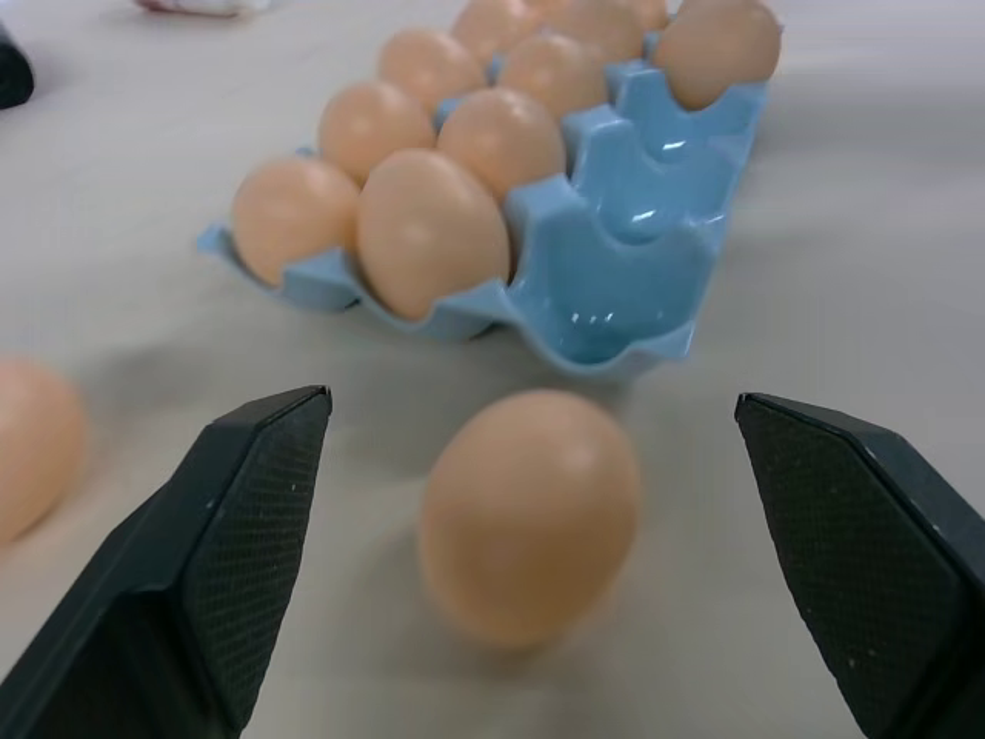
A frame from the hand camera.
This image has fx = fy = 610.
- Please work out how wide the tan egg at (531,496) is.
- Approx. 4.0 cm.
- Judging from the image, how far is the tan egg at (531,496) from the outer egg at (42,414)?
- Approx. 11.5 cm.
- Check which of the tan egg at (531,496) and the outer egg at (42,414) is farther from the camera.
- The outer egg.
